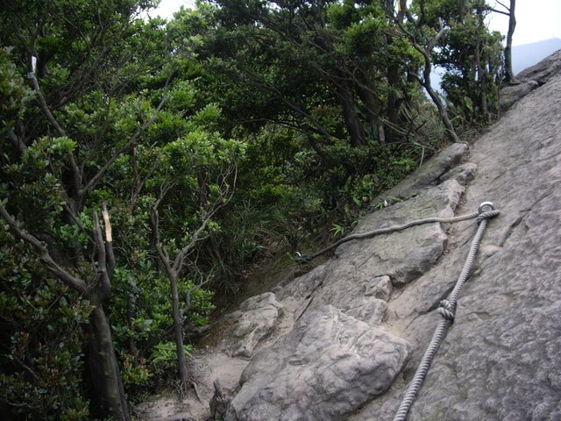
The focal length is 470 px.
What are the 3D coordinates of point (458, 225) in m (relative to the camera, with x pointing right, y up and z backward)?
(1.80, -0.16, -4.73)

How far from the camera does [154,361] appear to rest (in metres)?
4.82

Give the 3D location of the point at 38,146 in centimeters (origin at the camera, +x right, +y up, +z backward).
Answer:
(-180, 48, -348)

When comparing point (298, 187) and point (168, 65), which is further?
point (298, 187)

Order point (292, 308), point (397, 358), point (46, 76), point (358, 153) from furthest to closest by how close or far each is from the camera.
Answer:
point (358, 153)
point (292, 308)
point (46, 76)
point (397, 358)

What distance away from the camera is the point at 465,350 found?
9.74ft

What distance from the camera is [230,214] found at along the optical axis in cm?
773

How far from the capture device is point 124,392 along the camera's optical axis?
432 centimetres

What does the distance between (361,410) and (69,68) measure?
437 centimetres

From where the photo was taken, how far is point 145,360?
15.1ft

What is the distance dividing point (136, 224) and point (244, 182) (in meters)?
3.47

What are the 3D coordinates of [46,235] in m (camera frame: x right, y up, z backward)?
(-1.96, -0.21, -3.92)

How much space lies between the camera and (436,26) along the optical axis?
7793mm

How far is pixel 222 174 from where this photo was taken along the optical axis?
591 cm

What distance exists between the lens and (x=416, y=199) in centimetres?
572

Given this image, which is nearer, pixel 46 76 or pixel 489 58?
pixel 46 76

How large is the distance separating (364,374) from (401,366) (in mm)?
271

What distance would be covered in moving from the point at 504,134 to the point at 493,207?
7.38 ft

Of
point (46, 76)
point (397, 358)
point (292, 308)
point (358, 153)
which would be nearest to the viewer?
point (397, 358)

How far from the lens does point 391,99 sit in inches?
285

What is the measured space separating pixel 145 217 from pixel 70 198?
0.73 meters

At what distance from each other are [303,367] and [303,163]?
516 cm

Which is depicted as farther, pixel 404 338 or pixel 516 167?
pixel 516 167
